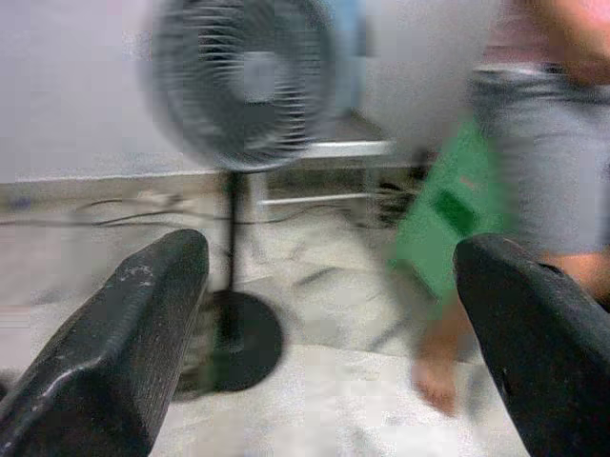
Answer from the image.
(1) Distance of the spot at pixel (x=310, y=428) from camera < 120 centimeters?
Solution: yes
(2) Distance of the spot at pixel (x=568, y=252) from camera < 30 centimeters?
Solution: no
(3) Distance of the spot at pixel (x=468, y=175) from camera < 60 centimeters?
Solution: no
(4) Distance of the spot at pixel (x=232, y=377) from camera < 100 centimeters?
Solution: yes
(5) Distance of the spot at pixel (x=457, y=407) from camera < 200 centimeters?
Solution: yes
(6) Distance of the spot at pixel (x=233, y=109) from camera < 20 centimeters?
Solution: no
